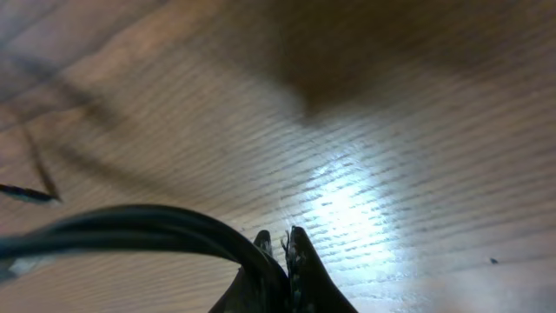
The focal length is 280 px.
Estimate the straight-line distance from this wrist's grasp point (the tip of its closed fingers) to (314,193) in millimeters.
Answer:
59

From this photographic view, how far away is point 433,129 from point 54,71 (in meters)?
0.200

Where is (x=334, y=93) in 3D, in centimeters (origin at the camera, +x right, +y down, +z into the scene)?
(2.6, -2.8, 12.7)

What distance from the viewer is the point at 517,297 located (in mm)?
144

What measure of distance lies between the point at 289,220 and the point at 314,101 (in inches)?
2.68

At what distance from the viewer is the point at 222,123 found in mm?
145

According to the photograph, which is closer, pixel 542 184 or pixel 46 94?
pixel 542 184

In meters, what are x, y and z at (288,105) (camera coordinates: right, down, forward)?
(0.006, -0.023, 0.134)

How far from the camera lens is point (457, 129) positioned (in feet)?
0.396

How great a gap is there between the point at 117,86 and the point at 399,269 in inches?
7.21

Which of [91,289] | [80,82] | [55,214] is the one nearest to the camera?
[80,82]

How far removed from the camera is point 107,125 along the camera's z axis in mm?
163

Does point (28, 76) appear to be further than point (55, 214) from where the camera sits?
No

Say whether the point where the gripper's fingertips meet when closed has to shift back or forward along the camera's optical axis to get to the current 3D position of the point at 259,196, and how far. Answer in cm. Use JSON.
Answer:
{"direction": "forward", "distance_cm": 6.2}

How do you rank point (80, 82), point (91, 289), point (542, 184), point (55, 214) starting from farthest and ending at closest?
point (91, 289) → point (55, 214) → point (80, 82) → point (542, 184)

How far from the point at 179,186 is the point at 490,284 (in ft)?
0.581

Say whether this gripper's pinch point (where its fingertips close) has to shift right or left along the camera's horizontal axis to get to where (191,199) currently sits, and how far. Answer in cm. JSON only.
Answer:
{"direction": "left", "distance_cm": 5.0}

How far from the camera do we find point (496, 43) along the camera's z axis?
4.18 inches

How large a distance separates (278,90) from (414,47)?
6.0cm

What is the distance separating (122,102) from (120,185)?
0.183ft

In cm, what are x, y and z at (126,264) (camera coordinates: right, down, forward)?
(-11.0, 8.1, 20.6)

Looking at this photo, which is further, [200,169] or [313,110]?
[200,169]

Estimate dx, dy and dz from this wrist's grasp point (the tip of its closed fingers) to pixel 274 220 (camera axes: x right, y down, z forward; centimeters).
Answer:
(0.0, 0.2, 6.6)

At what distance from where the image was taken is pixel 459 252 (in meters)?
0.142

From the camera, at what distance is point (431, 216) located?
0.138 m

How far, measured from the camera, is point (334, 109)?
0.130 meters

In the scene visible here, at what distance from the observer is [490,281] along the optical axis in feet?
0.473
